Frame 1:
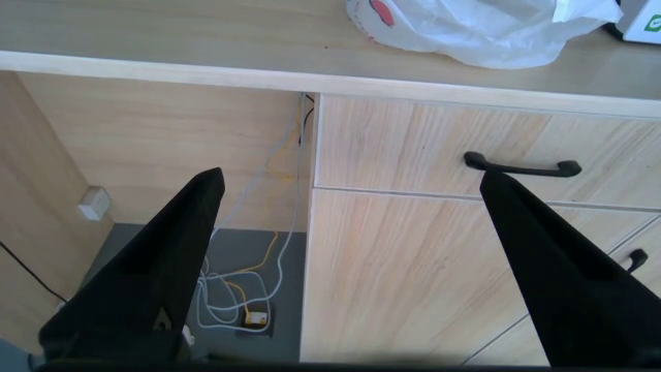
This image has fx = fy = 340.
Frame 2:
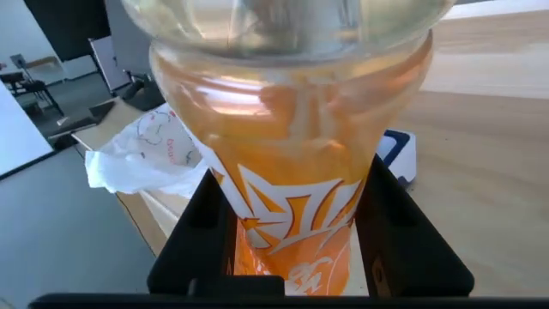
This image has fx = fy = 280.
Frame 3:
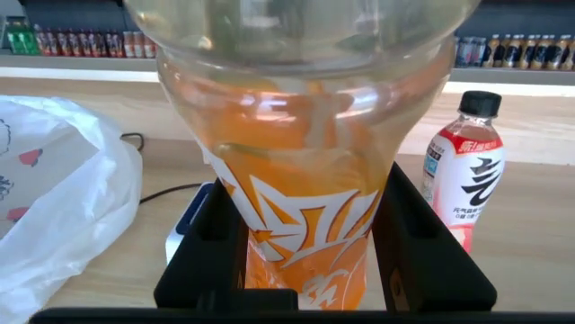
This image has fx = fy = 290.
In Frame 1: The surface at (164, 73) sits 0.329 m from the camera.
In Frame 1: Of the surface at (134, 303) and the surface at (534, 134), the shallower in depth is the surface at (134, 303).
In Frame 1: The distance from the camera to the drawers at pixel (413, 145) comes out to 0.380 m.
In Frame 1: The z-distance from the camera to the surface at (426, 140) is 0.373 m.
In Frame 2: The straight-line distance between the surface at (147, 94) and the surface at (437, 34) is 0.849 m.
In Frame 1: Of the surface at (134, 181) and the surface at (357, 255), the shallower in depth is the surface at (357, 255).
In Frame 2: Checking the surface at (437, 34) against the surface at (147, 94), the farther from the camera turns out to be the surface at (147, 94).
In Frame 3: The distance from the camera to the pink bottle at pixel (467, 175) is 0.270 m.
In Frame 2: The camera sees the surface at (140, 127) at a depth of 0.491 m.
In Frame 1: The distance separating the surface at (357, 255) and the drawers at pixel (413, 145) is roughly 0.233 m.
